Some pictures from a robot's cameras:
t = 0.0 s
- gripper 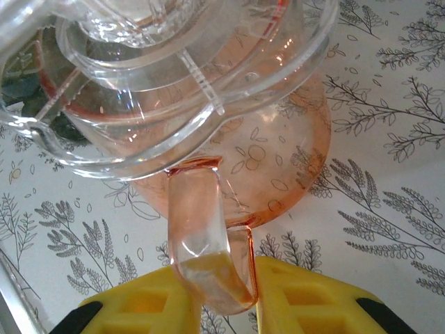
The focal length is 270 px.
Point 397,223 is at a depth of 116mm.
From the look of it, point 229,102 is 63mm from the camera.
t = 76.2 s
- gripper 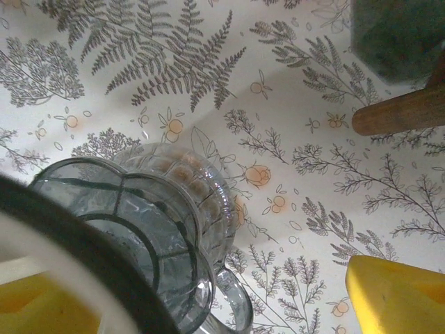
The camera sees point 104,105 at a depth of 207mm.
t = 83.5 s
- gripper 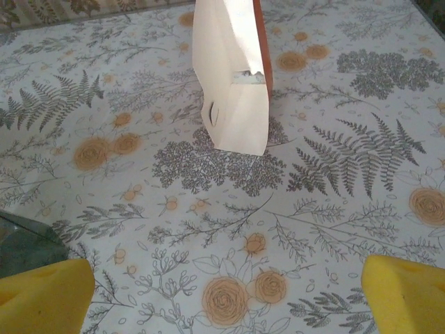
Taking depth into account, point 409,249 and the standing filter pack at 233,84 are 219mm apart.
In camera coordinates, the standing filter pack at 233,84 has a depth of 243mm.
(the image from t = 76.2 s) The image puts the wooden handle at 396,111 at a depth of 143mm.
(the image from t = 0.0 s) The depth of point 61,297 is 148mm.
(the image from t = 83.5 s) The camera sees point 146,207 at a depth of 281mm.
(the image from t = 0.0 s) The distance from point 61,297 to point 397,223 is 174mm.
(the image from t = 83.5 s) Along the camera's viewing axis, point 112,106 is 352mm out.
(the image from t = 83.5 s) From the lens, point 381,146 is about 297mm away.
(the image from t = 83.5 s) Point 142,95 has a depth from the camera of 356mm.
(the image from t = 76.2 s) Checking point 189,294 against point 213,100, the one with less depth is point 189,294.
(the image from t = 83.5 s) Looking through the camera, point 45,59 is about 406mm away.
